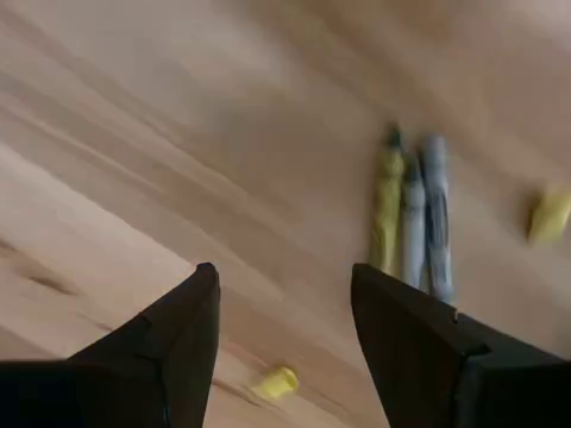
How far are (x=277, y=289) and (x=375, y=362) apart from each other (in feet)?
0.325

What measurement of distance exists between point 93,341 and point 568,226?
23.4 centimetres

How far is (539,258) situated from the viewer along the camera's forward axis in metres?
0.182

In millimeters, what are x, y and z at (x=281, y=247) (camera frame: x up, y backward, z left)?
(-16, -180, 2)

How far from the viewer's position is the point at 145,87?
0.158 m

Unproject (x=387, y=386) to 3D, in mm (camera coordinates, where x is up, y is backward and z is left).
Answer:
(-38, -85, -22)

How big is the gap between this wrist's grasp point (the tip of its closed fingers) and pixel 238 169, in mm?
74

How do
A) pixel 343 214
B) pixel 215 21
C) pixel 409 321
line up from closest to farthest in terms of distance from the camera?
pixel 409 321 → pixel 215 21 → pixel 343 214

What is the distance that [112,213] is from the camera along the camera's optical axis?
17.4cm

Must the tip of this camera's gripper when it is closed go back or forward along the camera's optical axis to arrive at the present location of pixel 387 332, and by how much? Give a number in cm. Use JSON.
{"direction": "back", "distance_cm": 2.5}

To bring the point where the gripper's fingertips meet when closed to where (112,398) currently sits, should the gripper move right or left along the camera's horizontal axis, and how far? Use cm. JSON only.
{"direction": "left", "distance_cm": 2.0}

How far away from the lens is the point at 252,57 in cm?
15.5

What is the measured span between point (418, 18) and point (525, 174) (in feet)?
0.260

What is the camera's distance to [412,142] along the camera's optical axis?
16.6cm

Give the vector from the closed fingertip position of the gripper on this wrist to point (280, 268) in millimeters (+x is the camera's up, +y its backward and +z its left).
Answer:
(-7, -74, 4)

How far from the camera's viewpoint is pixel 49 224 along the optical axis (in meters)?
0.176

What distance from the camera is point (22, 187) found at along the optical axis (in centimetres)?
17.0

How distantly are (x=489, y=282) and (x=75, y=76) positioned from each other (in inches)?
8.10

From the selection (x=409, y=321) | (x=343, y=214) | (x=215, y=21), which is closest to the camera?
(x=409, y=321)

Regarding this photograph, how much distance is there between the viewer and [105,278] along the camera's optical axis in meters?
0.185

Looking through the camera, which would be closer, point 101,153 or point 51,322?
point 101,153

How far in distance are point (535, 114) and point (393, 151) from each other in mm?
57

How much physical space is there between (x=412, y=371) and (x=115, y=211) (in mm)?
146

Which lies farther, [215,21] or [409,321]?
[215,21]

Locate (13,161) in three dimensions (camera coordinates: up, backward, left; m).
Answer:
(0.024, -0.166, 0.125)

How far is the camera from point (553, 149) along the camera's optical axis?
0.549 feet

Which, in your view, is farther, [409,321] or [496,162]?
[496,162]
